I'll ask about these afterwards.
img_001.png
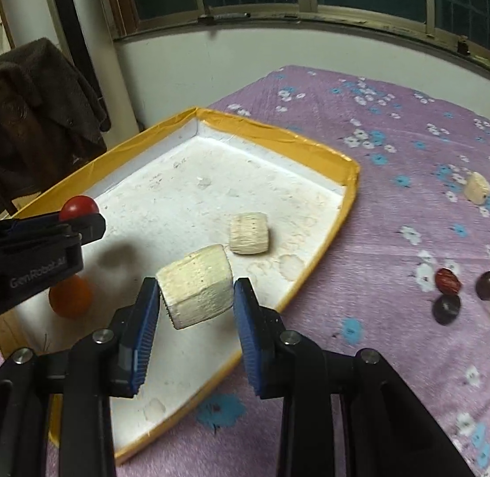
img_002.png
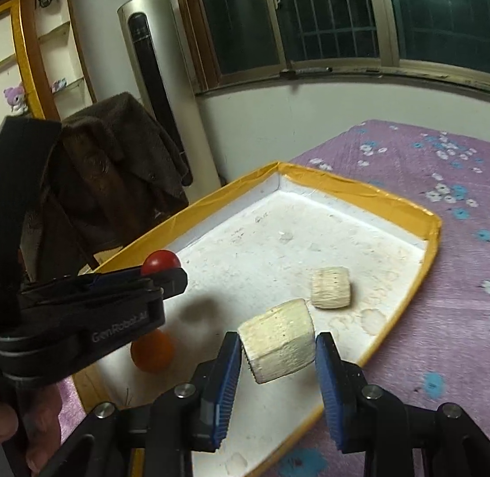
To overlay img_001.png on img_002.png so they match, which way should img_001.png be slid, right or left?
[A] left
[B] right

[B] right

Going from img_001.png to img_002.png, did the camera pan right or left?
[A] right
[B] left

[B] left

